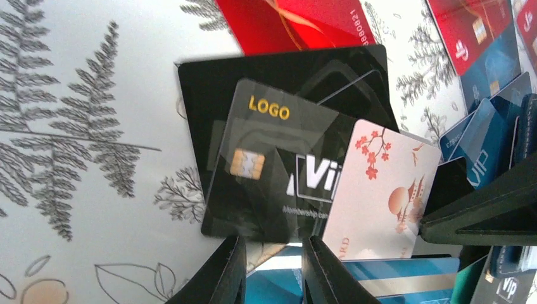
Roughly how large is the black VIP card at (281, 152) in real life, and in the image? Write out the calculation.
True span ≈ 5.4 cm
Opposite edges: (256, 240), (298, 96)
Span in the image = sqrt((298 - 256)^2 + (240 - 96)^2) = 150 px
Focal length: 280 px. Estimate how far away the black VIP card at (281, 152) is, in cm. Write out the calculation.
Depth = focal length * true span / span in the image = 280 * 5.4 / 150 = 10.1 cm
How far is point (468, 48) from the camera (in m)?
0.138
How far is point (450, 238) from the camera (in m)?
0.128
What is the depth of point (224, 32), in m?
0.088
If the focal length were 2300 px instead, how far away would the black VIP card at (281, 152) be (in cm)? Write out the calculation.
Depth = focal length * true span / span in the image = 2300 * 5.4 / 150 = 82.8 cm
